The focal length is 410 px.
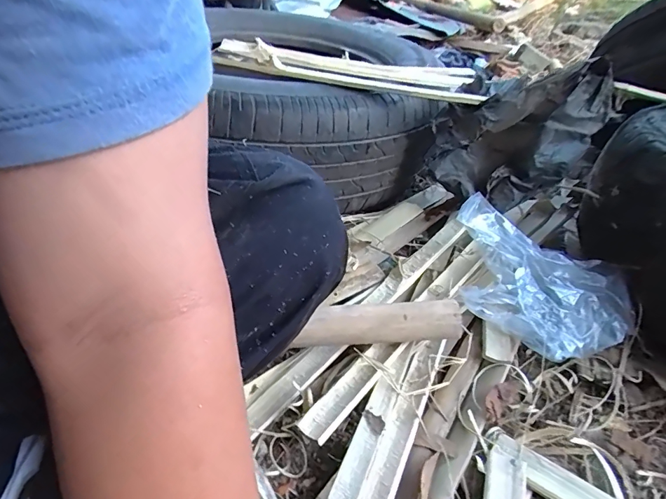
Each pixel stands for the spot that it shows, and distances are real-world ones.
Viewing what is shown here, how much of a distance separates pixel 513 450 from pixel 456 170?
0.352 meters

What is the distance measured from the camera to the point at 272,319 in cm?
24.2

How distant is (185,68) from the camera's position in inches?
6.11

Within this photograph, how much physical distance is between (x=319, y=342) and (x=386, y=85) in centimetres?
36.2

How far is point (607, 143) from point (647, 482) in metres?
0.423

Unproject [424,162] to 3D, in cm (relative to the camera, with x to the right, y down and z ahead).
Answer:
(12.7, -12.2, 56.6)

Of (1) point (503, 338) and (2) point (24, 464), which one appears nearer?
(2) point (24, 464)

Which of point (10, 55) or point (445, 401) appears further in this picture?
point (445, 401)

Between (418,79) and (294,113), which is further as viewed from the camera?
(418,79)

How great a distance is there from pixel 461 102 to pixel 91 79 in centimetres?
47.8

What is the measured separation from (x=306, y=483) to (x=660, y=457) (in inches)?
12.12

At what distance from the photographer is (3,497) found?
236 millimetres

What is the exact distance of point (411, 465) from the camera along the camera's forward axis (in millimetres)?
337

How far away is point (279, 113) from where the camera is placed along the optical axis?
1.587ft

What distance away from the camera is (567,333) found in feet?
1.311

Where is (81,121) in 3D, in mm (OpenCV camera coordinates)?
(-81, -41, 132)

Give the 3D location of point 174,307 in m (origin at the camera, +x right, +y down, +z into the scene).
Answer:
(-0.062, 0.023, 0.159)

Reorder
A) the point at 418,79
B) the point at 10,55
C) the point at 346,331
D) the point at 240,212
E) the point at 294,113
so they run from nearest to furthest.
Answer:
1. the point at 10,55
2. the point at 240,212
3. the point at 346,331
4. the point at 294,113
5. the point at 418,79

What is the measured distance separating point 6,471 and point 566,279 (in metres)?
0.485

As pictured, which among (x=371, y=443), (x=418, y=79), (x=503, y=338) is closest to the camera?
(x=371, y=443)

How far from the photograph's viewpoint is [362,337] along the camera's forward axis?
376mm

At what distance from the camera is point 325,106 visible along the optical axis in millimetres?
500

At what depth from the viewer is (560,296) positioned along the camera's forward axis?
411 millimetres
